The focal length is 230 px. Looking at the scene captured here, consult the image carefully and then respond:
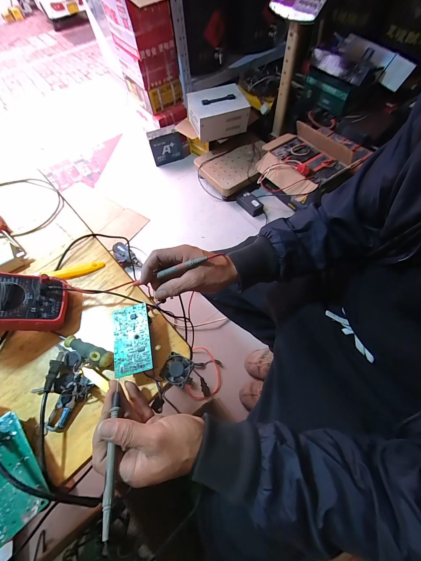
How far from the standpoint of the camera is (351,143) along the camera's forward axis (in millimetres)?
1091

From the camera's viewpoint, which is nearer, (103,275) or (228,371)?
(103,275)

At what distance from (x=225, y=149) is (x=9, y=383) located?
4.204 ft

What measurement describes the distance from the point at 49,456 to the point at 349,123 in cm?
158.2

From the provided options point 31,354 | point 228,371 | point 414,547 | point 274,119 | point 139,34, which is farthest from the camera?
point 274,119

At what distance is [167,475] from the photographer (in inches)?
9.62

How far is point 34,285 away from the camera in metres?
0.362

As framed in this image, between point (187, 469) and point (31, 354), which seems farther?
point (31, 354)

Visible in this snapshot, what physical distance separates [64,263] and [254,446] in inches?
17.46

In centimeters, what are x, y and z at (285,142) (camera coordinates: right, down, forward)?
(36.4, -67.0, 109.5)

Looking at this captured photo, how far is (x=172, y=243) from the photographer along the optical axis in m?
1.116

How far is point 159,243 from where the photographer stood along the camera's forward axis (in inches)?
43.85

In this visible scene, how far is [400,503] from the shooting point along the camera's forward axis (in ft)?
0.746

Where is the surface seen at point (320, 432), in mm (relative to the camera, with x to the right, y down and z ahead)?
(146, 201, 305)

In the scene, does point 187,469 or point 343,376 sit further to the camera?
point 343,376

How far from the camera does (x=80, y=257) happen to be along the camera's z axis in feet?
1.473

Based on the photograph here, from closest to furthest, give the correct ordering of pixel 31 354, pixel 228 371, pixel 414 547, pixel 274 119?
pixel 414 547, pixel 31 354, pixel 228 371, pixel 274 119

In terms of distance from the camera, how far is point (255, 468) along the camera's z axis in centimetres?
25.7

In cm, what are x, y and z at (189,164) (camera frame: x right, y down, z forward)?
(-12.0, -68.8, 134.1)

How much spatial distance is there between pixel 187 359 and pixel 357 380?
0.915 feet

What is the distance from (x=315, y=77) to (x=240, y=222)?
0.788 meters

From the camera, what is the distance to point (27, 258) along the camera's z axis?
1.470 ft

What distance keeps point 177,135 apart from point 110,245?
2.372 feet
